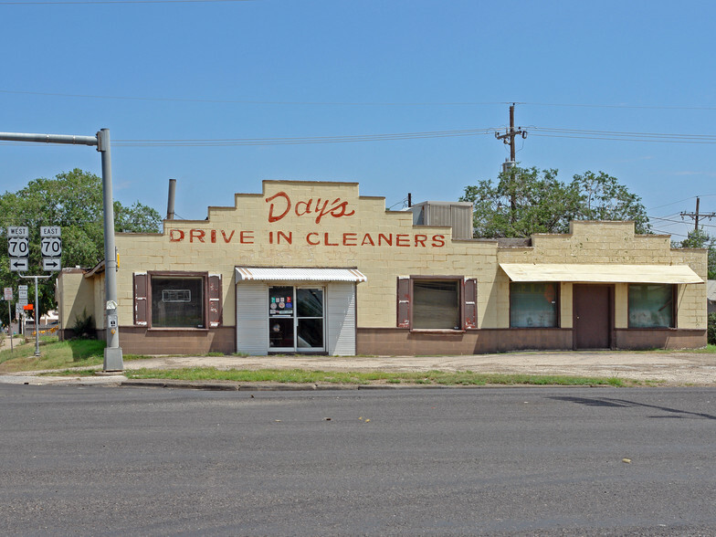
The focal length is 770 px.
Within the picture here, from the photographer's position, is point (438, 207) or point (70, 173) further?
point (70, 173)

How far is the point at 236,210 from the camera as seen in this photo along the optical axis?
23225 millimetres

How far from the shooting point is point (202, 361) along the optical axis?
20.9 m

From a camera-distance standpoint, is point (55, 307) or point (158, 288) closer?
point (158, 288)

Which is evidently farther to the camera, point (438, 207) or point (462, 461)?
point (438, 207)

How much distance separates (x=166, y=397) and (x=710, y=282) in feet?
119

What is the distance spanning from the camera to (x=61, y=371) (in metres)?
18.7

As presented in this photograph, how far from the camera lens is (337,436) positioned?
9.52 m

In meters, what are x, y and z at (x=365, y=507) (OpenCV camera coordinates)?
(0.06, 1.97, 6.36)

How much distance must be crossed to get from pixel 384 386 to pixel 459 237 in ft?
36.6

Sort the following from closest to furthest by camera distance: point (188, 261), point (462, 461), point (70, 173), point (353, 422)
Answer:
point (462, 461) < point (353, 422) < point (188, 261) < point (70, 173)

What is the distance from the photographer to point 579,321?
2532cm

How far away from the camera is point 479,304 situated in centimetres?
2461

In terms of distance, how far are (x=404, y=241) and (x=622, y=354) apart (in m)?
7.66

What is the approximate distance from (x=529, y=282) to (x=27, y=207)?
142ft

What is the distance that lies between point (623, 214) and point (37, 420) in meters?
39.1

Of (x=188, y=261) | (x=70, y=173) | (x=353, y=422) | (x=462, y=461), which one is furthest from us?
(x=70, y=173)

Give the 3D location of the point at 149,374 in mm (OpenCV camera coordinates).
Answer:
(-4617, 2355, 17233)

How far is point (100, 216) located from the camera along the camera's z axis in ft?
192

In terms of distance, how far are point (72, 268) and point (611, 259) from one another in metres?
21.2

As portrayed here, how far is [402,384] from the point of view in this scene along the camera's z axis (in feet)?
51.8

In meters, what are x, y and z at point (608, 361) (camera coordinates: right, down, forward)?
(7.11, 2.63, 21.75)

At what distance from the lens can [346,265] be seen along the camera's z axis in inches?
941
